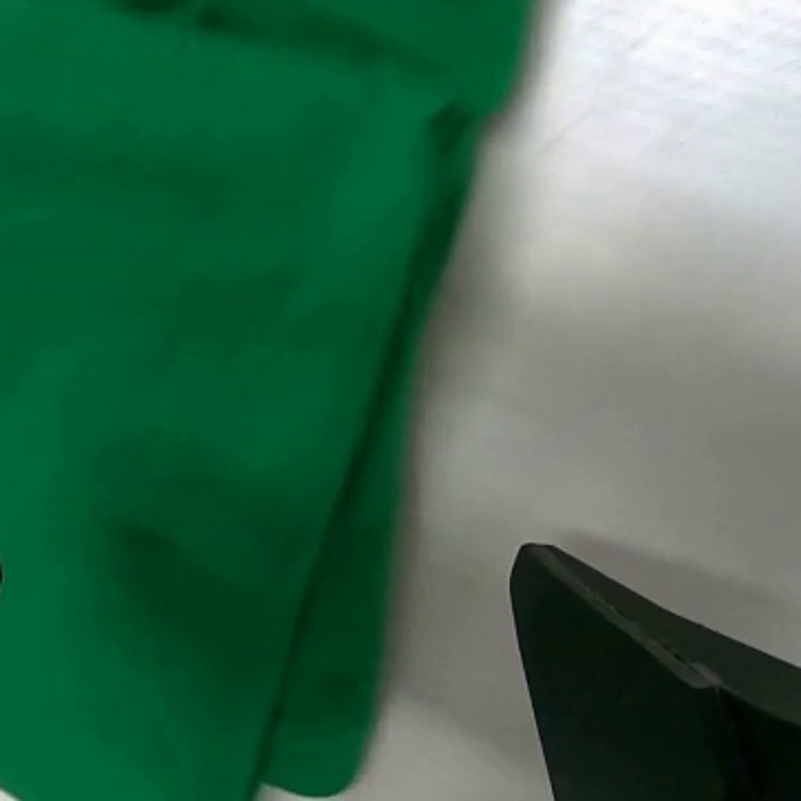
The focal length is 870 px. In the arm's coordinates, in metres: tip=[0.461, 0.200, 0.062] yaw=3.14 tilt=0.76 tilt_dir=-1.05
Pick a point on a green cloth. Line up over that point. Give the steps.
Green cloth: pixel (25, 235)
Spot straight below the gripper: (344, 503)
Gap right in the image ~ -0.082 m
Gap up in the image ~ 0.057 m
Image right, in the arm's axes = (cos(yaw), sin(yaw)) = (cos(3.14), sin(3.14)) = (-1.000, 0.002)
Image up, in the arm's axes = (-sin(yaw), cos(yaw)) = (-0.002, -1.000)
Move = gap right * image right + gap up * image up = -0.082 * (-1.000, 0.002) + 0.057 * (-0.002, -1.000) = (0.082, -0.057) m
New position = tip + move = (0.461, 0.200) + (0.082, -0.057) = (0.543, 0.143) m
Length of the move = sqrt(0.082**2 + (-0.057)**2) = 0.100 m
Lined up before the move (within 0.02 m)? 0.100 >= 0.02, so no
